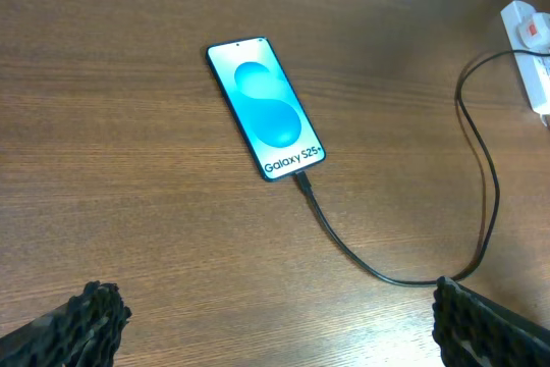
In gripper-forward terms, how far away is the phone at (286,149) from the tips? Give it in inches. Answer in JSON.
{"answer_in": 9.6}
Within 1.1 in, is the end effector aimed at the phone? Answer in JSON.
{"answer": false}
